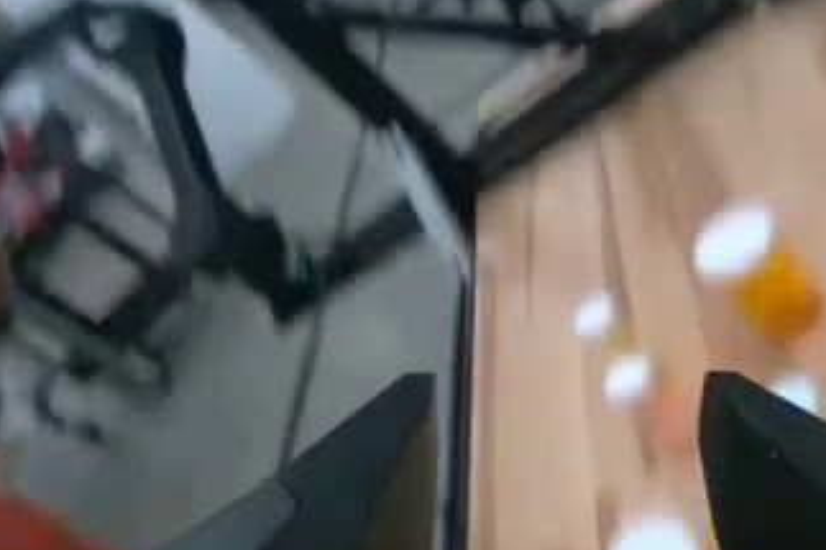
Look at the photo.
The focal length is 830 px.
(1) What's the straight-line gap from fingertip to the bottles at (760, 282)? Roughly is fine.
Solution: approximately 35cm
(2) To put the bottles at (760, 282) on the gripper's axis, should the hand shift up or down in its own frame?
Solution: down
